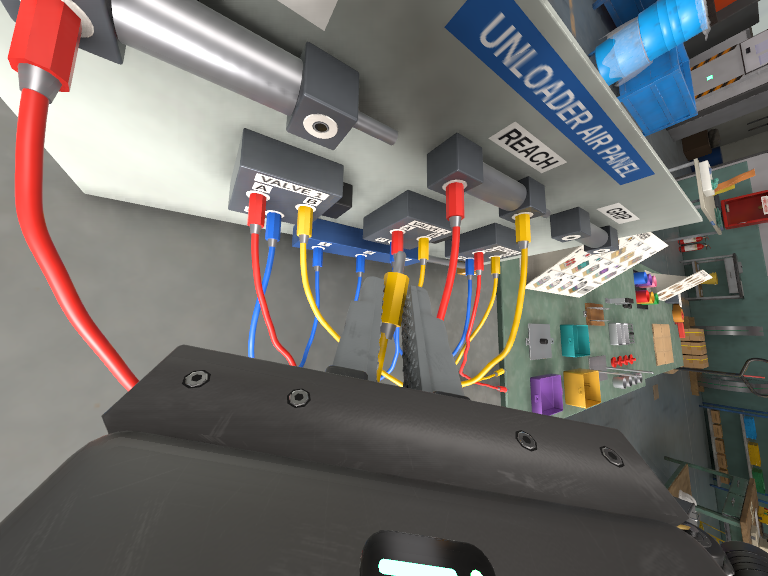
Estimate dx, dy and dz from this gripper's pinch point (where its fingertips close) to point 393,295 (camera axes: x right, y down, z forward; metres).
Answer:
(0.000, -0.001, -0.007)

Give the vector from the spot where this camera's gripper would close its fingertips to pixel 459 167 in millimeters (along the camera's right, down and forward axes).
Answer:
(51, -95, 50)

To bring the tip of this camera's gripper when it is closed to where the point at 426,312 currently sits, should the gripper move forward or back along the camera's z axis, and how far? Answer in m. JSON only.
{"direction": "back", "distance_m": 0.028}

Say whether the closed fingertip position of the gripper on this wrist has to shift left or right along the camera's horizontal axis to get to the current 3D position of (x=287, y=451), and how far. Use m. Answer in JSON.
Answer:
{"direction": "left", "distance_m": 0.022}

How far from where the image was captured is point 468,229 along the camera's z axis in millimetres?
414

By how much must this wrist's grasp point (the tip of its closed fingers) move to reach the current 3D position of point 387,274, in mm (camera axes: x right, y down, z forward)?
(-3, -13, -1)

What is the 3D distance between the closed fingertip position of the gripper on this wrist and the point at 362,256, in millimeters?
305

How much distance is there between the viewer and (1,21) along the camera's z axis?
13.5 cm

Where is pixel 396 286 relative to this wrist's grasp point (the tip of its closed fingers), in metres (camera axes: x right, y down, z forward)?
(0.002, -0.006, -0.006)

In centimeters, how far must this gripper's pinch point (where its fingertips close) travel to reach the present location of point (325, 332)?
33.9

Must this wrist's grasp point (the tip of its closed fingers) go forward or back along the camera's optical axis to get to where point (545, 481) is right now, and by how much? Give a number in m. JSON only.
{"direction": "back", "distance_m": 0.100}

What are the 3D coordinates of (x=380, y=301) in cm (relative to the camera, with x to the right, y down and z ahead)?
(-0.2, 0.6, 12.5)

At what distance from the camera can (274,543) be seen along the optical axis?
36 millimetres

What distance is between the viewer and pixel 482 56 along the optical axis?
0.148 m

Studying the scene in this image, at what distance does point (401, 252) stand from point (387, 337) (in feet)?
0.162

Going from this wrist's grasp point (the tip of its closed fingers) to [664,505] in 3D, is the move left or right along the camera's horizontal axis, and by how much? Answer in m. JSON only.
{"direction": "right", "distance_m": 0.051}

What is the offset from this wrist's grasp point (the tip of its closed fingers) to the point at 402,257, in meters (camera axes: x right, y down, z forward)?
(0.006, -0.023, 0.003)

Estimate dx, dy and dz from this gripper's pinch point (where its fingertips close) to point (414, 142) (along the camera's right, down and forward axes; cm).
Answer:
(2.0, -12.3, 6.7)

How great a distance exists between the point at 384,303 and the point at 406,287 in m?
0.016
